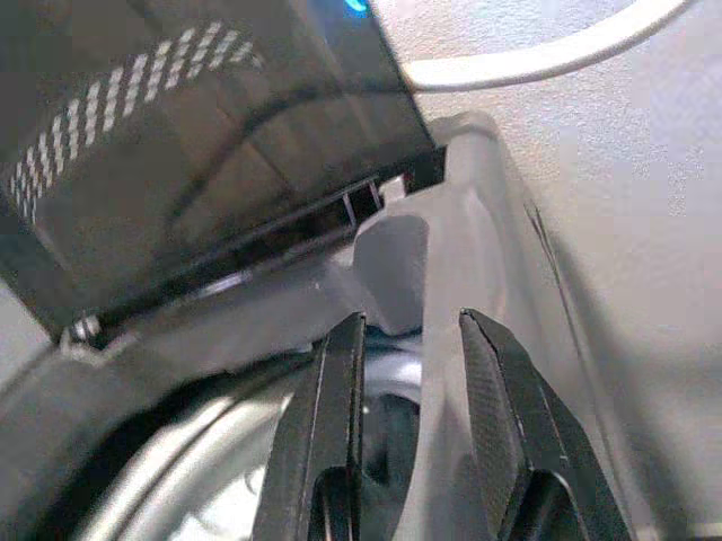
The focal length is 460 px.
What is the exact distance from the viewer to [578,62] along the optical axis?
23.6 centimetres

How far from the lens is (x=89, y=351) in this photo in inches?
16.20

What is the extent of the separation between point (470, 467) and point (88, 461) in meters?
0.460

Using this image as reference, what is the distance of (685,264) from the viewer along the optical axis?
44.1 cm

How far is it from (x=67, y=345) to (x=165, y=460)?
0.143 m

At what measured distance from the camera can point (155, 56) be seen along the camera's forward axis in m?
0.288

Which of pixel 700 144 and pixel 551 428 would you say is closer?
pixel 551 428

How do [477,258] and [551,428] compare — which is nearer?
[551,428]

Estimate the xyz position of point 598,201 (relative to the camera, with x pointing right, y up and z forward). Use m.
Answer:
(0.224, 0.061, 0.431)

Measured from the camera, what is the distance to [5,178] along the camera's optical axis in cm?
34.7

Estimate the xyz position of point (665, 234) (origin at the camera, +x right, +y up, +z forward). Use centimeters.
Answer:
(28.9, 2.9, 43.2)

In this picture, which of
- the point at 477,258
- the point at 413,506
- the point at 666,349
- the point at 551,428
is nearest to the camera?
the point at 551,428

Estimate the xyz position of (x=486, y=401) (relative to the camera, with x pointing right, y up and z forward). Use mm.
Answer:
(24, -26, 86)

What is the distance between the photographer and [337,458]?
0.070 metres

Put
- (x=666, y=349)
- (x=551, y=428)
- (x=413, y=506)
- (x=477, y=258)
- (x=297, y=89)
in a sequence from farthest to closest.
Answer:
(x=666, y=349) > (x=297, y=89) > (x=477, y=258) > (x=413, y=506) > (x=551, y=428)

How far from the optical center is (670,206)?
1.379 ft

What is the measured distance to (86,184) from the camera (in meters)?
0.333

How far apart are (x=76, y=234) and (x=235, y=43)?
20.7 centimetres

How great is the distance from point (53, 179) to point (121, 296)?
106 millimetres

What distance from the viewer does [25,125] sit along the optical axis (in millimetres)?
320

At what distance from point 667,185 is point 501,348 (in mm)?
418
